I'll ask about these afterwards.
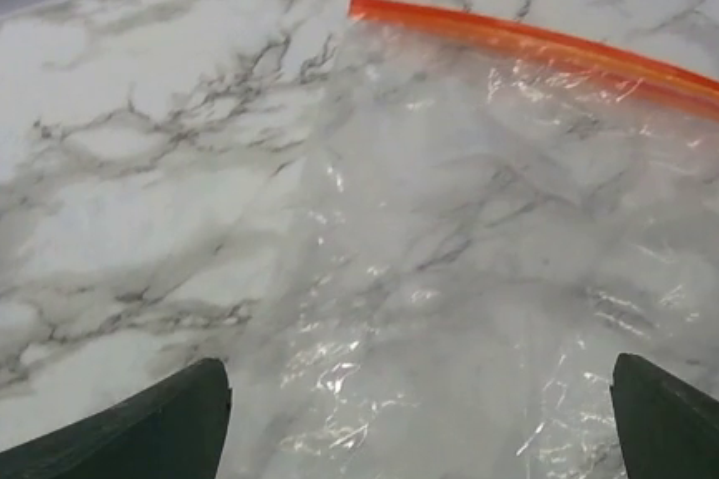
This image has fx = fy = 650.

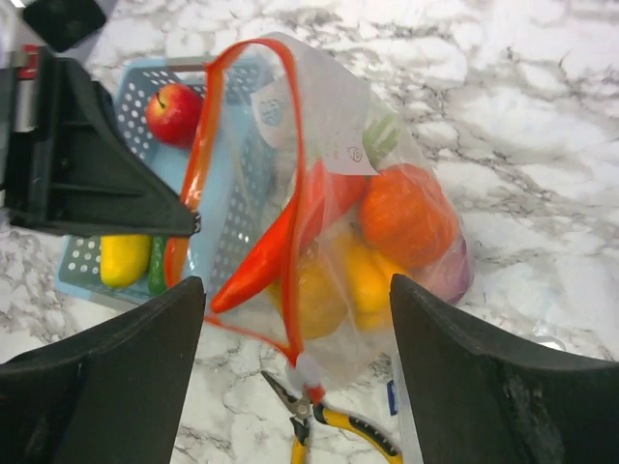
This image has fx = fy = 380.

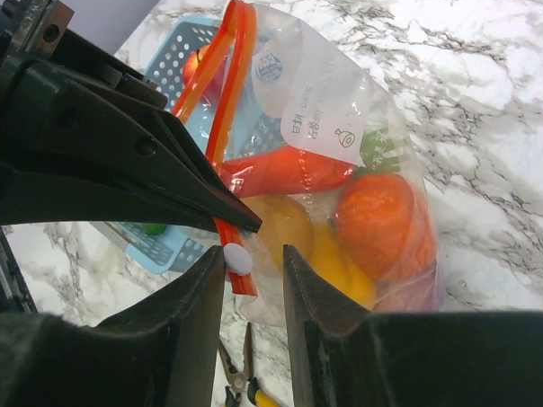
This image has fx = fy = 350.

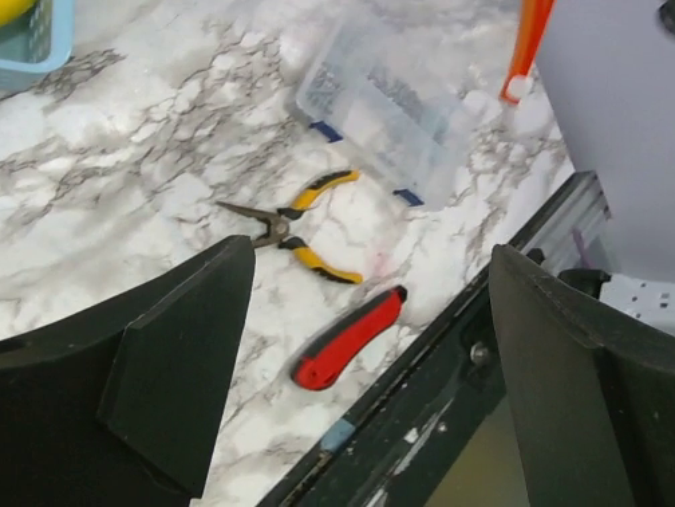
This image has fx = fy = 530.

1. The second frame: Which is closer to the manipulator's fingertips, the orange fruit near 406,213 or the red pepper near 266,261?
The red pepper.
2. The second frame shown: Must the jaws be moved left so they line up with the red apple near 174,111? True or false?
True.
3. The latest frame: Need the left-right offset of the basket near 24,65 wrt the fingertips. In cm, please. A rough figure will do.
Left: 20 cm.
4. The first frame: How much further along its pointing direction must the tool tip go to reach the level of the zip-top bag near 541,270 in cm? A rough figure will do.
Approx. 13 cm.
